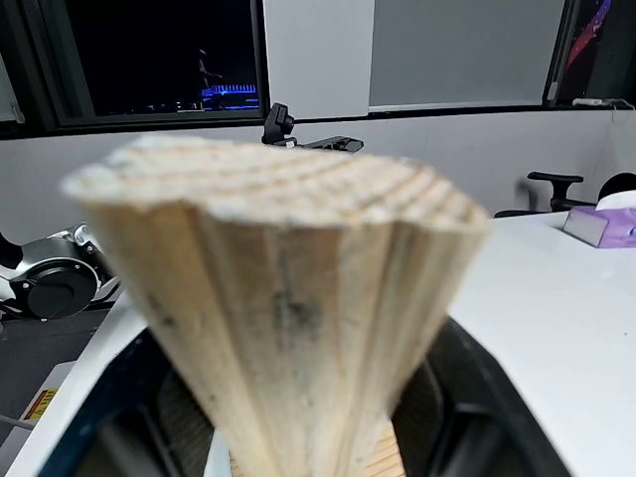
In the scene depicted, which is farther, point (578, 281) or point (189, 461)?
point (578, 281)

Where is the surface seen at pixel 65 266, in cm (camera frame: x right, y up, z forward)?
(-24.8, -1.1, 30.4)

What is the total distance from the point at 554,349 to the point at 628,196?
481mm

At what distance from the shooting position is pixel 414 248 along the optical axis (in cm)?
5.4

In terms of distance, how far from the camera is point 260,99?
131.6cm

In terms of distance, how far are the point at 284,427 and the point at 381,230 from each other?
0.154 ft

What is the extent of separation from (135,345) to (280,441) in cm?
3.8

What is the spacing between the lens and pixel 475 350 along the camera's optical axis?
6.2 cm

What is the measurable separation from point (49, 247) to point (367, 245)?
37.8 centimetres

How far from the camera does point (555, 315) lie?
40.7cm

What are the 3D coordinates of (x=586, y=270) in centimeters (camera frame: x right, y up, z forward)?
(46.3, -2.5, 50.5)

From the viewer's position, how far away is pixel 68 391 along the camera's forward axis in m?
0.330

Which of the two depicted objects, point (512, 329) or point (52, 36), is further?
point (52, 36)

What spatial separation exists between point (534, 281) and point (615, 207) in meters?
0.300

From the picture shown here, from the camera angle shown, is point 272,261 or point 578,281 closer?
point 272,261

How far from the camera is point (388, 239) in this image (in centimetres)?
5.2

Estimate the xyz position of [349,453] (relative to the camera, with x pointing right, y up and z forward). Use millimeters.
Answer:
(9, -48, 73)

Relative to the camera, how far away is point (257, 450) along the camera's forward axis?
0.069 meters

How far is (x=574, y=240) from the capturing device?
61.3cm

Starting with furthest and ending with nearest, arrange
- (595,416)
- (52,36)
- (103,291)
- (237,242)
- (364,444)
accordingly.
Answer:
(52,36) > (103,291) > (595,416) > (364,444) > (237,242)

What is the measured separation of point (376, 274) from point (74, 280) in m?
0.364

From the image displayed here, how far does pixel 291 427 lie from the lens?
0.065 meters

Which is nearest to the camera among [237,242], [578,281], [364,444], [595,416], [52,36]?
[237,242]
